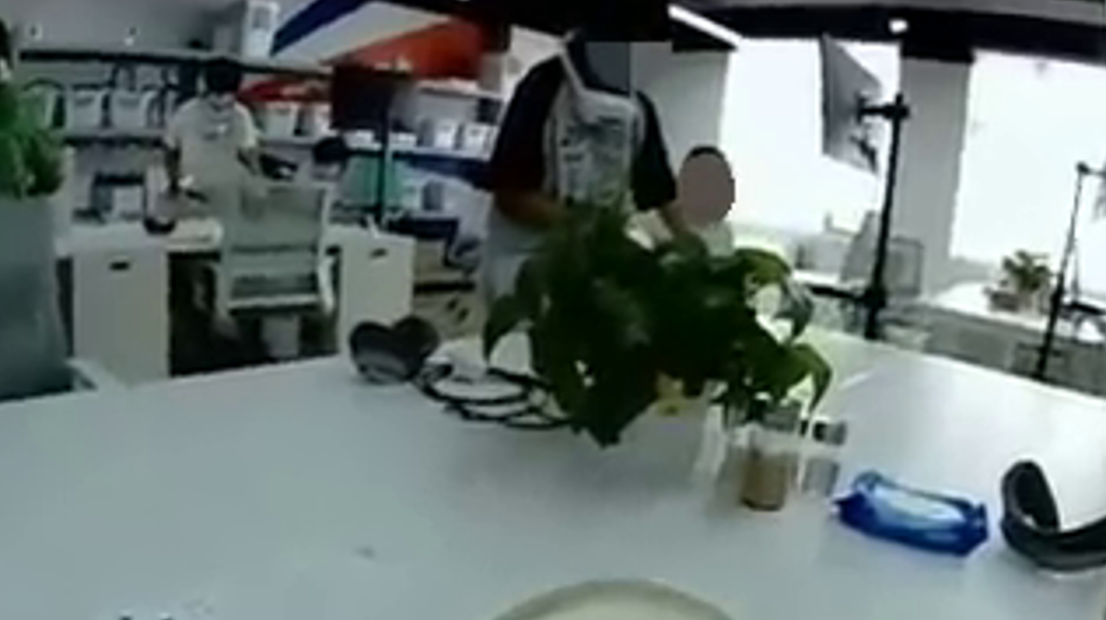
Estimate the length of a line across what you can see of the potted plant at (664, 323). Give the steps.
Physical size ≈ 21.6 cm
Endpoints: (636, 421), (691, 236)
Apparent size = √((691 - 636)² + (421 - 236)²) = 193 px
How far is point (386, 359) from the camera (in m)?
1.103
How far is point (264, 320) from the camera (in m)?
2.883
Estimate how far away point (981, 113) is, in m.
5.078
